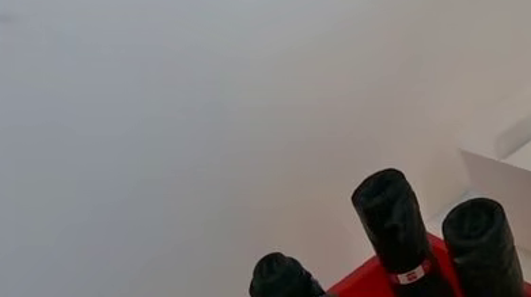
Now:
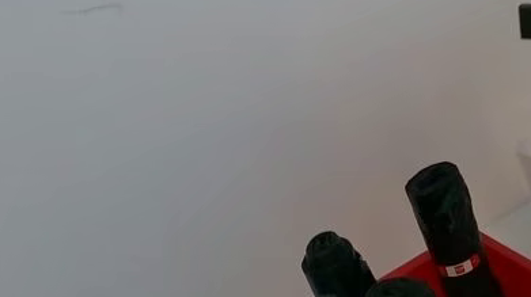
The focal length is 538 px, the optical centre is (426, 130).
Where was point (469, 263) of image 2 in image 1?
[420, 269]
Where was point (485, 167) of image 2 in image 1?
[425, 163]
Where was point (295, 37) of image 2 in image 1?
[221, 43]
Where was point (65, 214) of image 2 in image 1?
out of view
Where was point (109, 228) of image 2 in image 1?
[23, 266]
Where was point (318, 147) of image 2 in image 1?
[253, 157]
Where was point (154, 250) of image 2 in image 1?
[78, 283]
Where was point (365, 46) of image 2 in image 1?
[297, 49]
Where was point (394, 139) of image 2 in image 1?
[332, 142]
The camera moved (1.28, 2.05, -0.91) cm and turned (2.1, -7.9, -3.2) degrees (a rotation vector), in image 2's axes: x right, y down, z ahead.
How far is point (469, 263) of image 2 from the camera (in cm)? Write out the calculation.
In image 1: (420, 269)
Lens distortion: small
With the camera's turn undone = (420, 269) rotated by (-2.1, 7.9, 3.2) degrees = (486, 293)
Parallax in y = 293 - 263 = 30 px
Pixels from centre = 293 - 130 = 163 px
Depth = (focal length * move down - pixels from centre * move ahead) / parallax = (538 * 2.05 - 163 * (-0.91)) / 30 = (1102.9 - (-148.33)) / 30 = 1251.23 / 30 = 41.7 cm
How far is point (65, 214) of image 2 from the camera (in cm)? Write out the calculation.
In image 1: out of view, so can't triangulate
Depth ≈ 42.8 cm
